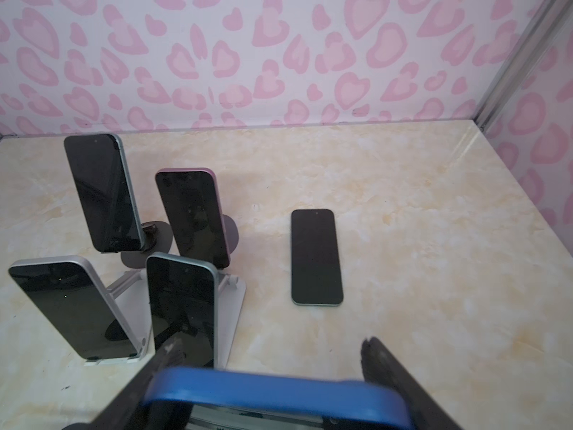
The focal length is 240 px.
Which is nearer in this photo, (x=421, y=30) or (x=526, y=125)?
(x=421, y=30)

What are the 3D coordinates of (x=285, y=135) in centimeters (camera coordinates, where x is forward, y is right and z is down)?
(53.2, -0.3, -16.2)

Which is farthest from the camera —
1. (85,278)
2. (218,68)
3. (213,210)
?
(218,68)

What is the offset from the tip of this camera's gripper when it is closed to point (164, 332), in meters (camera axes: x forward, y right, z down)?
(0.148, -0.120, 0.064)

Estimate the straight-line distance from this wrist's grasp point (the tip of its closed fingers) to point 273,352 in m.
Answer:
0.230

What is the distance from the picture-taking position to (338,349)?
30.0cm

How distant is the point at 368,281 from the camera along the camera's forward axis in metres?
0.347

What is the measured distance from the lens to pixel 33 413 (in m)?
0.258

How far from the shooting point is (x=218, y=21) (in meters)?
0.428

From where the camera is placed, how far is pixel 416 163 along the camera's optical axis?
478mm

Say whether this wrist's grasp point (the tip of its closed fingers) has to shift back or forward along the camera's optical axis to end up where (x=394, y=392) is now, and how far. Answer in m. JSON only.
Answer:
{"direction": "back", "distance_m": 0.031}

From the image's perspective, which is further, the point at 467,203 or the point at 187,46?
the point at 187,46

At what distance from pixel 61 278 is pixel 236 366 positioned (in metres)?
0.204

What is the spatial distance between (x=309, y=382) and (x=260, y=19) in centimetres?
52.1

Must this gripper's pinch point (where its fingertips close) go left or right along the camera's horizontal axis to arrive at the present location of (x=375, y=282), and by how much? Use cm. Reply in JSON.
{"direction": "right", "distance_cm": 13.1}

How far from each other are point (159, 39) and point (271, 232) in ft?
1.332

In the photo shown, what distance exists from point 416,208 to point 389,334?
0.205 m

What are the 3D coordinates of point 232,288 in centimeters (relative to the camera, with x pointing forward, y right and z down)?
(33.3, -7.7, 9.7)

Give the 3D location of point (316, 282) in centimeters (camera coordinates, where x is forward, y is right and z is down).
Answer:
(33.9, 4.0, 8.8)

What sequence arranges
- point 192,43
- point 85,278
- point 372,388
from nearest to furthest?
point 372,388, point 85,278, point 192,43

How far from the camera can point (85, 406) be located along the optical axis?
26.3 cm

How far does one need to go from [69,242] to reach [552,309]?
2.339 ft

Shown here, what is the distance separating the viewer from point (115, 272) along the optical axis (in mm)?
355

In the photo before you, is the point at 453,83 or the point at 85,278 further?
the point at 453,83

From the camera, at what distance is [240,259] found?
367 mm

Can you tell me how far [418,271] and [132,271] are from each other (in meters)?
0.406

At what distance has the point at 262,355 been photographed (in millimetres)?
294
